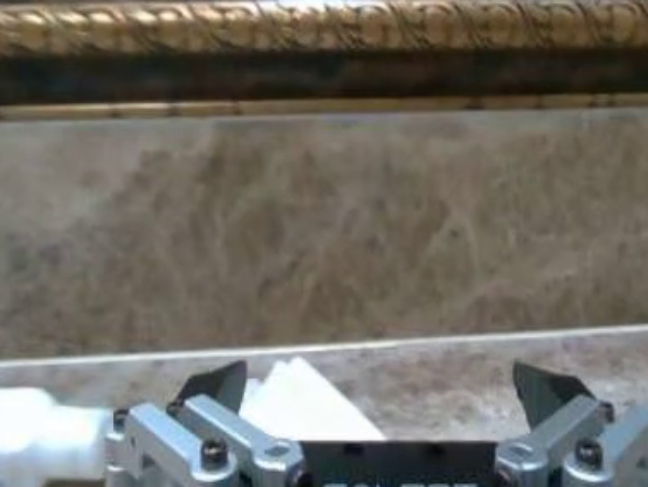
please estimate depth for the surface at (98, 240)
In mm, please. Its depth is about 369 millimetres.
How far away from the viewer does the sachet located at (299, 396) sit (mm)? 302 millimetres.
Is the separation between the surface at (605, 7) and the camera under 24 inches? Yes.
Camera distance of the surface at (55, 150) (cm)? It's 35.3 centimetres away.
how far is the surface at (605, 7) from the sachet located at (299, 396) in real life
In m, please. roughly 0.254 metres
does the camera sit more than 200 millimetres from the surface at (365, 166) Yes.
